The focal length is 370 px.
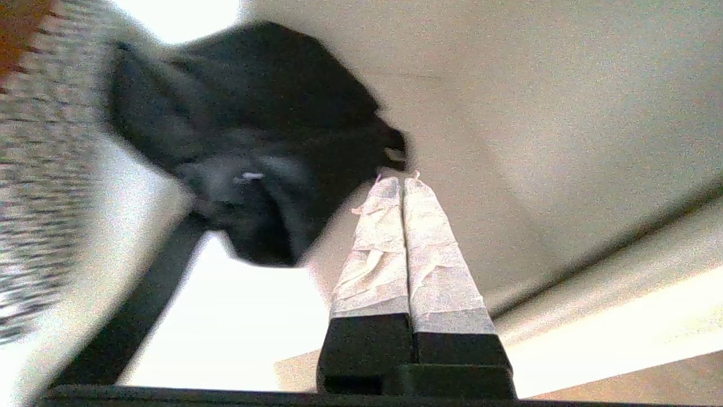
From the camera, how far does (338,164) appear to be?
1.721ft

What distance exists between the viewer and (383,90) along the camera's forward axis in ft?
2.391

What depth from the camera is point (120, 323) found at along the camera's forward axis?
32.7cm

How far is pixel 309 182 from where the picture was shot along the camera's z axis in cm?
47.0

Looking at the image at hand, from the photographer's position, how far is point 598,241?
562 mm

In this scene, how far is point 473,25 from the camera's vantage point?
0.719m

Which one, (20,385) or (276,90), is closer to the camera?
(20,385)

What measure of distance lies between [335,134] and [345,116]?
5.4cm

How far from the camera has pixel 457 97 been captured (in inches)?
32.43

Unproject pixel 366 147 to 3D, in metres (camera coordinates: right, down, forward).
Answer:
(0.005, -0.098, 0.580)

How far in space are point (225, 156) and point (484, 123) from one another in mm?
552

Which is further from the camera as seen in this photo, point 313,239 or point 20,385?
point 313,239

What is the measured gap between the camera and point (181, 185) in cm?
42.2

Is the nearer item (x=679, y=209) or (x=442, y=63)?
(x=679, y=209)

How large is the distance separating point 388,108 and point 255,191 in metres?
0.366

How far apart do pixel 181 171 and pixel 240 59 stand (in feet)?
0.783

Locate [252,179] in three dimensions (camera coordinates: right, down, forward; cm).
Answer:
(-13.5, -3.7, 44.1)

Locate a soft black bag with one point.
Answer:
(255, 142)

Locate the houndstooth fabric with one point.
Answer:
(39, 198)
